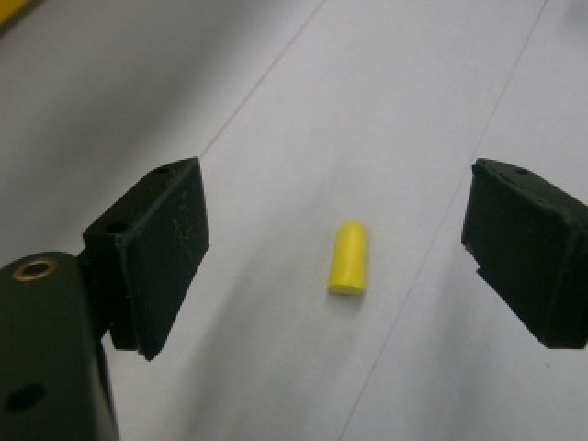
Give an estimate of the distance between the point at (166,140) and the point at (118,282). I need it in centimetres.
Between the point at (166,140) and the point at (118,282), the distance is 9.1 centimetres.

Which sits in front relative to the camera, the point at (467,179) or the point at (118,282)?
Out of the point at (467,179) and the point at (118,282), closest to the camera is the point at (118,282).

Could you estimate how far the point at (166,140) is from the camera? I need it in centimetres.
Relative to the camera, the point at (166,140) sits at a depth of 15.6 centimetres.

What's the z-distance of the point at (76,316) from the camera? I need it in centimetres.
Relative to the camera, the point at (76,316) sits at a depth of 6.2 centimetres.

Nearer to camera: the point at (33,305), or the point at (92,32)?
Between the point at (33,305) and the point at (92,32), the one more in the foreground is the point at (33,305).

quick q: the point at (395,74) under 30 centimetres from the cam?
Yes.

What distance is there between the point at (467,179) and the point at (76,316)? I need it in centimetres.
The point at (76,316) lies at a distance from the point at (467,179) of about 14.2 centimetres.

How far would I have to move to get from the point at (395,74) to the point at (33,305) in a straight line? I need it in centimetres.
Taking depth into account, the point at (395,74) and the point at (33,305) are 15.8 centimetres apart.

